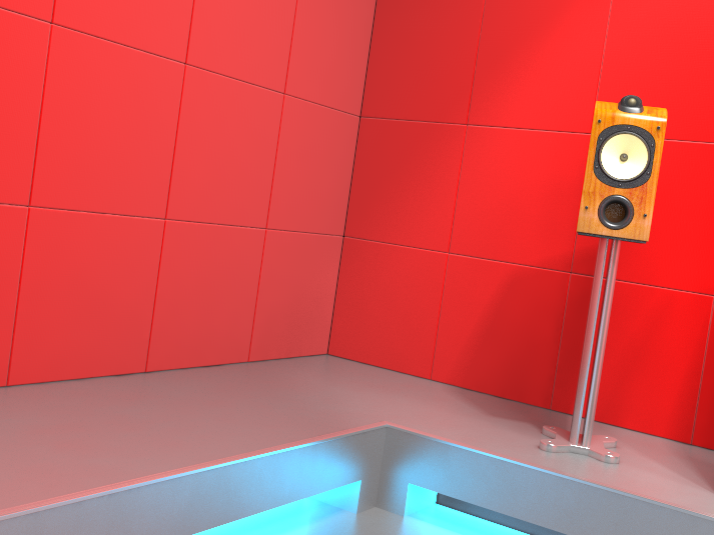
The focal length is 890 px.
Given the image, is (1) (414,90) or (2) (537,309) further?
(1) (414,90)

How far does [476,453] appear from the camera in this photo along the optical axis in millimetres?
2469

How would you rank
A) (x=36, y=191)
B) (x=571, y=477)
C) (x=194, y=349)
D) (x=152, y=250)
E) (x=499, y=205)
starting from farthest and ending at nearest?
(x=499, y=205)
(x=194, y=349)
(x=152, y=250)
(x=36, y=191)
(x=571, y=477)

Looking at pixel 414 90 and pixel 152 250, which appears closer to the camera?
pixel 152 250

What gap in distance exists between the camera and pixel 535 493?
2.37 meters

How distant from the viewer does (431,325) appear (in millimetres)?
3460

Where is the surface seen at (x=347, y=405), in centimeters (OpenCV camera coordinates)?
(-3, 44, 282)

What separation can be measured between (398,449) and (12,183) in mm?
1302

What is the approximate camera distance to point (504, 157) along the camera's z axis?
10.8 feet

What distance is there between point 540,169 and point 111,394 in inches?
66.1

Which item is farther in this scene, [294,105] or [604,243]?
[294,105]

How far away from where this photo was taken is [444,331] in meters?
3.43

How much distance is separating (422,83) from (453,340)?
102 centimetres

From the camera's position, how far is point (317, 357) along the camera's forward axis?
3.63m

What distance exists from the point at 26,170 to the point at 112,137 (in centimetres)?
30

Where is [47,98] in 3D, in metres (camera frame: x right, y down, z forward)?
(-0.84, -0.46, 2.45)

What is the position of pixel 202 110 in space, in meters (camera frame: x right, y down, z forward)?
(-0.51, -0.52, 2.93)

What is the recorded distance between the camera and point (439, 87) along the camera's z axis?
346 cm

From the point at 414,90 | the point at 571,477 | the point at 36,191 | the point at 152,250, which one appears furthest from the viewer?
the point at 414,90

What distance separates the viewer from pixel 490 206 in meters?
3.33

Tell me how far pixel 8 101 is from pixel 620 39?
6.55 ft

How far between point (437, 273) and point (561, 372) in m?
0.62

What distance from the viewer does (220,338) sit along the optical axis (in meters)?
3.17
